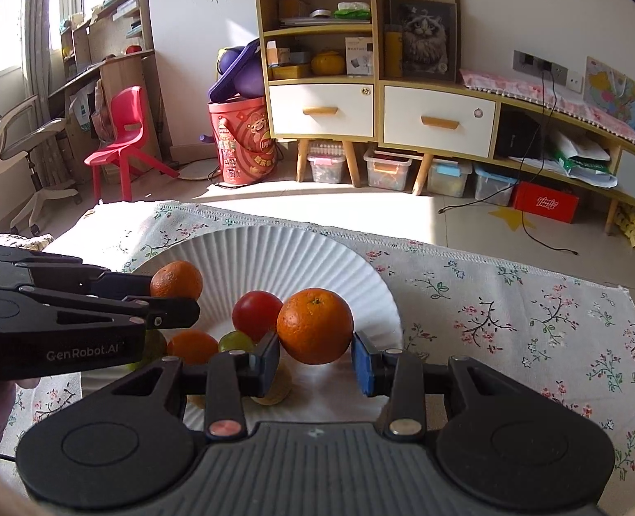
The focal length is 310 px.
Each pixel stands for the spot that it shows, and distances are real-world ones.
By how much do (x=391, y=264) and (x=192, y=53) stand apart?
1.524 m

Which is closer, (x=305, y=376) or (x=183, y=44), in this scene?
(x=305, y=376)

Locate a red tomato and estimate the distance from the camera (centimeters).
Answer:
(257,315), 19.2 centimeters

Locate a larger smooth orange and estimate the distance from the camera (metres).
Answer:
(315, 325), 0.128 metres

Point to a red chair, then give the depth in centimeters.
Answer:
(123, 136), 120.4 centimeters

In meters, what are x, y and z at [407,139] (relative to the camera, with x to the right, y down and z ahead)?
(0.298, -0.394, 0.930)

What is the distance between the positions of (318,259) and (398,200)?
34.75 inches

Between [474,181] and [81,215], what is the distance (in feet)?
5.928

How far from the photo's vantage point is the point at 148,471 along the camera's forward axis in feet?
0.122

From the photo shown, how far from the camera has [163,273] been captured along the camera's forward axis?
180 millimetres

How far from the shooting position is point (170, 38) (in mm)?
1131

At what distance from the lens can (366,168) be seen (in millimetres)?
1121

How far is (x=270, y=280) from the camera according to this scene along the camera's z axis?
23.6 centimetres

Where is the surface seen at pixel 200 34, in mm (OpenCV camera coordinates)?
(-560, -1084, 1102)

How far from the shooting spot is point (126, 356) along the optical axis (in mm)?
102

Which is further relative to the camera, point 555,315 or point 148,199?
point 148,199

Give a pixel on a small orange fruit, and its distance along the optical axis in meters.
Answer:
(192,346), 0.174 meters

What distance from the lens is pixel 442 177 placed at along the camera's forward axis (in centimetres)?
101.5

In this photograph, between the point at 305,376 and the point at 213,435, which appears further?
the point at 305,376

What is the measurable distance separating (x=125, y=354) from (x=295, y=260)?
0.154 metres

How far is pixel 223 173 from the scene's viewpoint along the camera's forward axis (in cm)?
121.7
